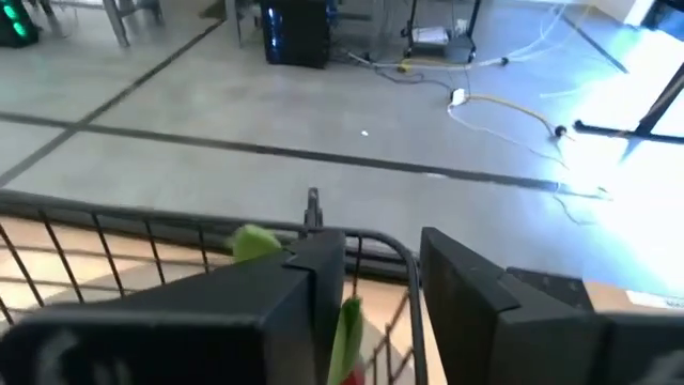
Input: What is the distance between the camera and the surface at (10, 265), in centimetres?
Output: Close to 29.5 cm.
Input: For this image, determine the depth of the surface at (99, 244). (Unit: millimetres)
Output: 317 mm or so.
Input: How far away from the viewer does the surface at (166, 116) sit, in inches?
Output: I'd say 81.8 in.
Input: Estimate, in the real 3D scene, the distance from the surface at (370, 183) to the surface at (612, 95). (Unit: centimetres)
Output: My estimate is 220.3 cm.
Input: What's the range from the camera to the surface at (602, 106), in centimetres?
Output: Maybe 241.9 cm.
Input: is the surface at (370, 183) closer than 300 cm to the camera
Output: yes
